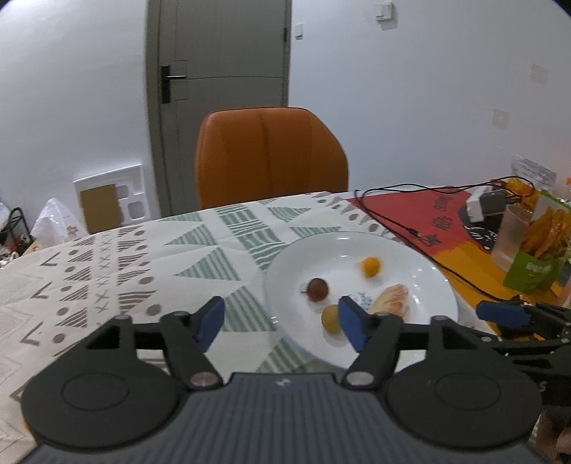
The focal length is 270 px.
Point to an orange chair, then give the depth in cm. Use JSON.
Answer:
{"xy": [271, 157], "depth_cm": 74.8}

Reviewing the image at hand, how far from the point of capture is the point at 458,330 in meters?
0.077

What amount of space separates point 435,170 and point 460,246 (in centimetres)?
50.4

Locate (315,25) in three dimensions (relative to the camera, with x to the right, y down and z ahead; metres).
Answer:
(0.178, -1.160, 1.095)

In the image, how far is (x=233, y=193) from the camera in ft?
2.149

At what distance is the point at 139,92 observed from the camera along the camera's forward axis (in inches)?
45.58

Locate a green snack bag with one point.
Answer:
(538, 256)

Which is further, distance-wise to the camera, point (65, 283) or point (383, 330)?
point (65, 283)

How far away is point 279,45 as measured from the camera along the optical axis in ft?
4.423

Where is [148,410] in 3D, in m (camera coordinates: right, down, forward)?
(-0.030, 0.038, 0.044)

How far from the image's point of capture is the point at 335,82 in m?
1.130

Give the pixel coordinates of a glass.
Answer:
(512, 235)

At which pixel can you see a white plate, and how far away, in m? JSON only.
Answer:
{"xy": [421, 271], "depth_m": 0.284}

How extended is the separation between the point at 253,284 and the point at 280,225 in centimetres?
13.6

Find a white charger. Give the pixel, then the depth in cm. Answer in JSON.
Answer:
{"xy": [478, 205], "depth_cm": 45.8}

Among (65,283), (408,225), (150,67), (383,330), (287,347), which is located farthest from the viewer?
(150,67)

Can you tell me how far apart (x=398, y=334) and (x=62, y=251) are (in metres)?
0.479

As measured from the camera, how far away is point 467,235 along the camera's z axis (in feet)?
1.423

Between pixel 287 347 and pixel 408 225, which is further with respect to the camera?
pixel 408 225

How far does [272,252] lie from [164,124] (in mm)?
1359

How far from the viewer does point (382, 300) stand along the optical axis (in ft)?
0.854

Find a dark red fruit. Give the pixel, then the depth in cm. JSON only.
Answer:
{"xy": [317, 288], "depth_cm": 26.8}

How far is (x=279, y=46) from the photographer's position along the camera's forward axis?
135.1 centimetres
